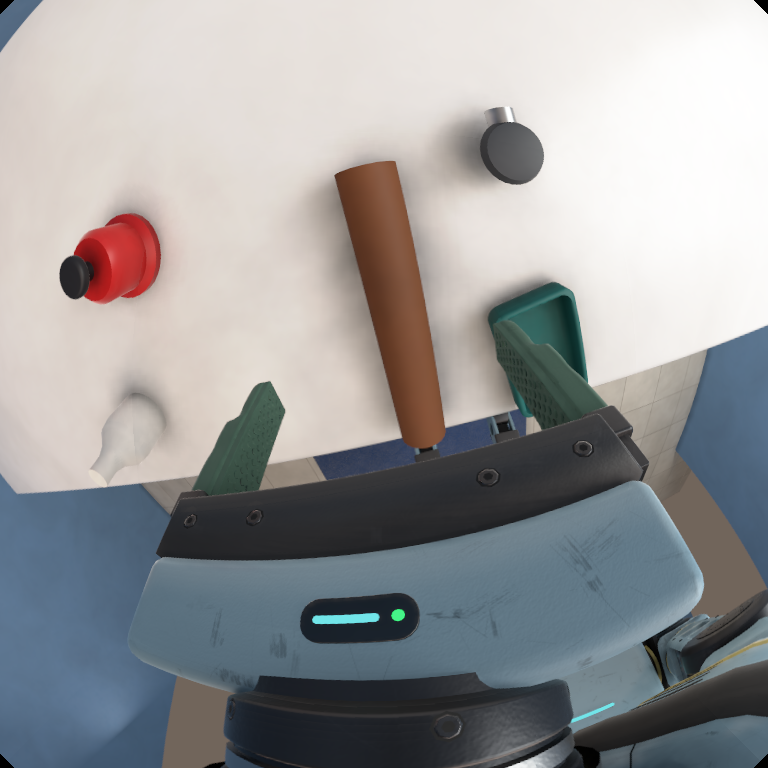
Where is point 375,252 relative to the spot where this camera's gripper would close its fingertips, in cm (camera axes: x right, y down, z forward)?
(-0.5, -8.1, 5.0)

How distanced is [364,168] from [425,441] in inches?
9.02

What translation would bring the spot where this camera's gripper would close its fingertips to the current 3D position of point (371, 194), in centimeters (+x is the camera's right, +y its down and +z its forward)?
(-0.7, -11.4, 2.9)

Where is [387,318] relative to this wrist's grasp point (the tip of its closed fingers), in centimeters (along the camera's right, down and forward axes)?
(0.3, -4.0, 7.7)

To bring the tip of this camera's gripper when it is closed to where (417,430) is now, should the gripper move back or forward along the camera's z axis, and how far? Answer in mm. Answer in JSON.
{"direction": "forward", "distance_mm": 131}

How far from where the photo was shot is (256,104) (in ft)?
0.556

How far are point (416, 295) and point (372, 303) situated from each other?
0.107 feet

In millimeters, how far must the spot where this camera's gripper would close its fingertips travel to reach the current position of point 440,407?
144

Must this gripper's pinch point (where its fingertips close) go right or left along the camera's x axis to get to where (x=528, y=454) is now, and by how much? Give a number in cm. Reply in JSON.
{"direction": "right", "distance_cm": 3.0}

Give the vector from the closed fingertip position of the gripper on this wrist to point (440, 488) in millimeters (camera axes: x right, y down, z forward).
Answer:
(12, 27, -94)

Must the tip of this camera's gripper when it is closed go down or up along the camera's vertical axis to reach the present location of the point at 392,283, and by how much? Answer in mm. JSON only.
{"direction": "up", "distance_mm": 62}

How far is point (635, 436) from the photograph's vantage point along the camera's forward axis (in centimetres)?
166.1

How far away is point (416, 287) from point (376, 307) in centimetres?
3.2

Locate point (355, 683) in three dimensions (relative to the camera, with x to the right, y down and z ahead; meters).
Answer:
(-0.004, 0.037, 0.028)

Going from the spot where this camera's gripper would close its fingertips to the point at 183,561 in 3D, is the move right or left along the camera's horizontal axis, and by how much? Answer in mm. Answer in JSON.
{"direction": "left", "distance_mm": 44}

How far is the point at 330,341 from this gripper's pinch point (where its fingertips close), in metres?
0.142

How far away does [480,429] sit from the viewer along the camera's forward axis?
1.514 m

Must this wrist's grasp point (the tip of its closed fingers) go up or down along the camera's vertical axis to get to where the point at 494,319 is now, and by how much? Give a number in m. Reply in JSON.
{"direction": "up", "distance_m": 0.047}

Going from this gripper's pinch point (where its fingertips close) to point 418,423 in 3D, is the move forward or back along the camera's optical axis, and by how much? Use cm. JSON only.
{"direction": "forward", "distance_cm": 12.7}

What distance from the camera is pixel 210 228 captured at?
222 mm
